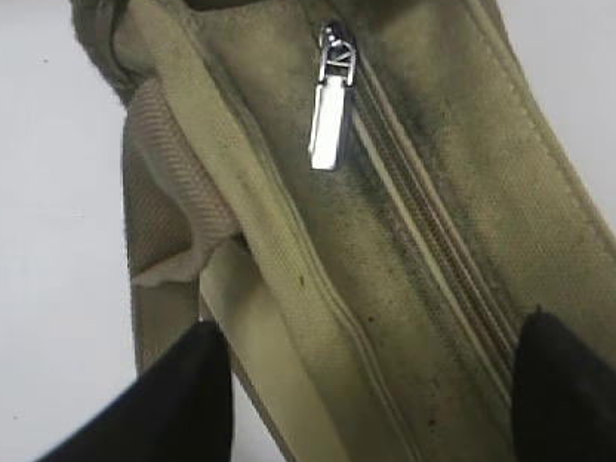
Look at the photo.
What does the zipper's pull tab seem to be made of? It seems to be made of shiny, silver-coloured metal.
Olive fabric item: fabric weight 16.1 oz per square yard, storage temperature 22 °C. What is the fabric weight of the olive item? 16.1 oz per square yard
side-to-side offset of the zipper at 424,225 from fingertips
(Unit: cm) Tell me briefly. 1.3 cm right or so.
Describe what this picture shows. A close-up of an olive-green fabric item, likely a bag or pouch, with a zipper and a silver pull tab, lying on a pale surface with dark gripper fingers at the lower edges.
How far does the zipper at 424,225 lie from the point of view of this shot (cm)? Answer in a sentence. I'd say 18.4 cm.
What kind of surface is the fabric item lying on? A plain, whitish surface
